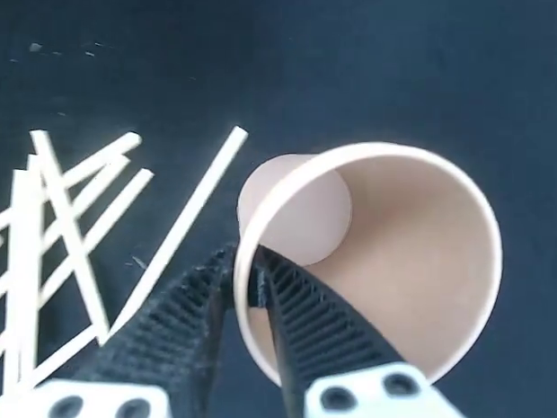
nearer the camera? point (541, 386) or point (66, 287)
Point (66, 287).
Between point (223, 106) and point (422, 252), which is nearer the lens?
Point (422, 252).
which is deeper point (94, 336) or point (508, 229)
Point (508, 229).
